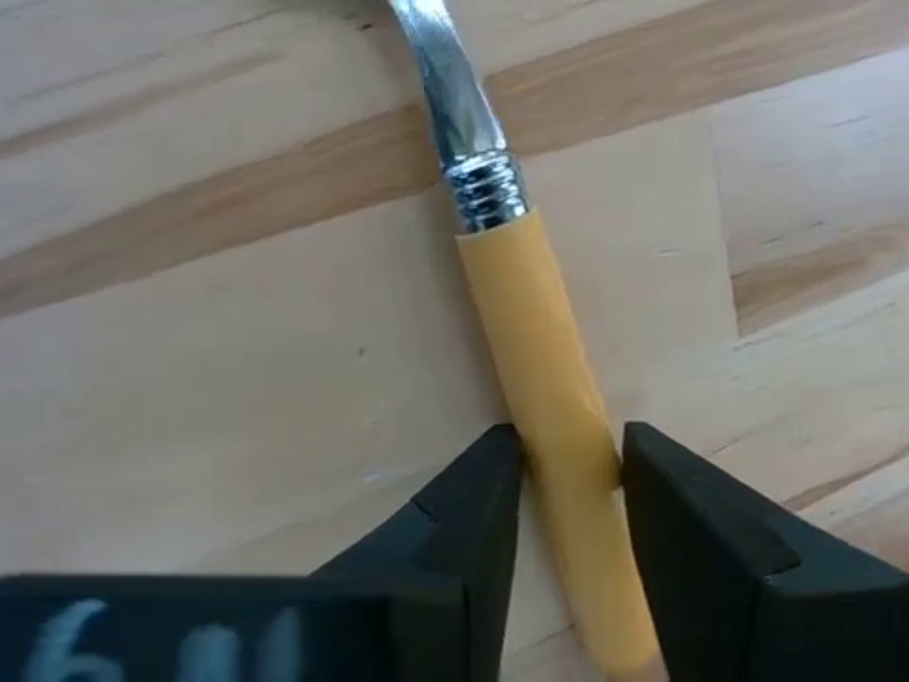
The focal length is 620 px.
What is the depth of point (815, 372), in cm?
10.4
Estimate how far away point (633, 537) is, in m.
0.10
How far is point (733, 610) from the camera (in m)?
0.06
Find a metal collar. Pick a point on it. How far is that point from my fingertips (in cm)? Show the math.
Where the fingertips would meet: at (575, 453), depth ≈ 11.0 cm
Metal collar: at (483, 186), depth ≈ 8.7 cm
Ahead = object depth − fingertip depth = 8.7 − 11.0 = -2.3 cm
Right of the fingertips ≈ -1.5 cm
Down from the fingertips ≈ -4.2 cm
Total distance = √(ahead² + right² + down²) = √((-2.3)² + (-1.5)² + (-4.2)²) = 5.0 cm
